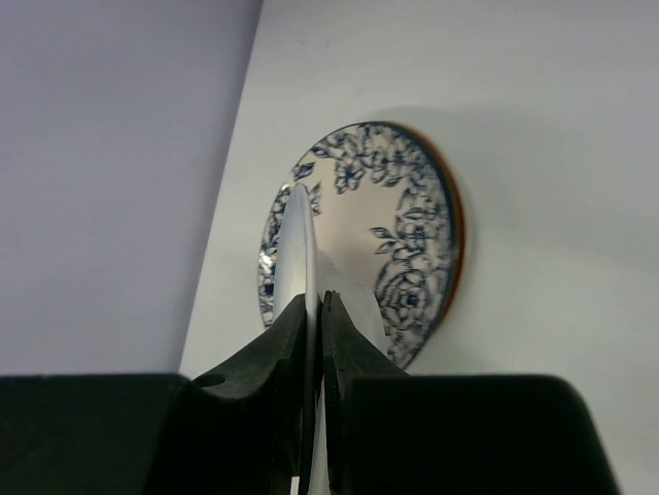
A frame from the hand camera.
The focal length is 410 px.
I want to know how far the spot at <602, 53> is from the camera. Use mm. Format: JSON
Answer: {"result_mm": 242}
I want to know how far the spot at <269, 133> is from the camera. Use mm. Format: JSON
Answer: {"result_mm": 514}
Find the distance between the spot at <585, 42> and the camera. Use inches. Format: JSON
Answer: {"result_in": 9.8}
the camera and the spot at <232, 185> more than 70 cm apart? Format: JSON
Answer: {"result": false}
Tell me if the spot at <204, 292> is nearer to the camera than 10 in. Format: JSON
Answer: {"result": false}
